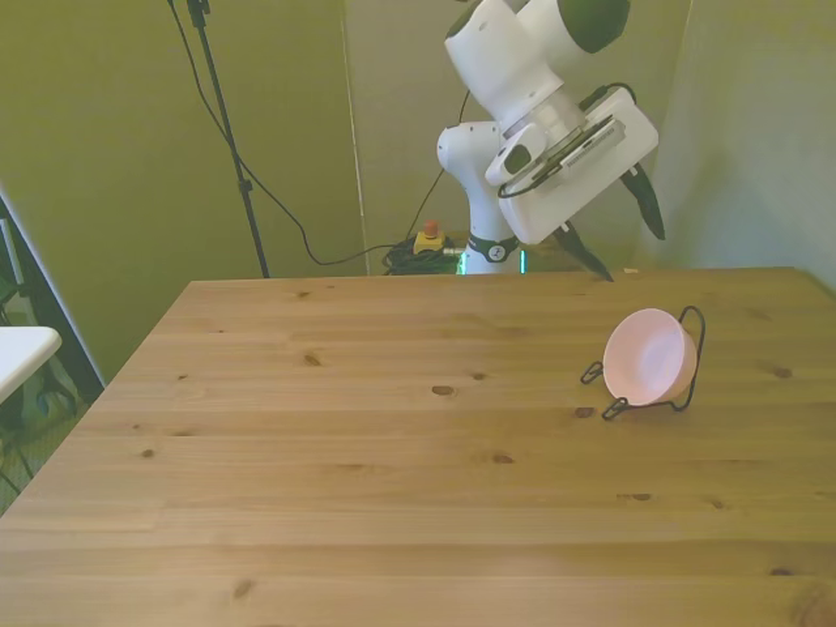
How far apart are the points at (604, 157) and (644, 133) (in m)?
0.05
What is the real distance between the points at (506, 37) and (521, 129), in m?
0.10
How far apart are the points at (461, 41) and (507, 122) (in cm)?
9.8
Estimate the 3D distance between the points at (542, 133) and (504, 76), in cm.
7.3
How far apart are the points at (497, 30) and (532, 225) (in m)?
0.21
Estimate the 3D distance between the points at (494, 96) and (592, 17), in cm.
13.3
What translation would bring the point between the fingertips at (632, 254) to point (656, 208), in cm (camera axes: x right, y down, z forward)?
2.0, -5.3, -2.0
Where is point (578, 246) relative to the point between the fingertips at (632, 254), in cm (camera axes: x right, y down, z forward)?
-7.4, -0.7, -1.9
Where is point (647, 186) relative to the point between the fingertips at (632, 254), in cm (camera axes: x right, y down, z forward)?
0.6, -7.8, -2.6
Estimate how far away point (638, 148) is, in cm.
60.0
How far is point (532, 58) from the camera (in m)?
0.55
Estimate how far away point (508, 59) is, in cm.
54.7
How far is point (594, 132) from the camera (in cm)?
59.4
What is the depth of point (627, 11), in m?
0.58
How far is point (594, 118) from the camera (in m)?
0.59
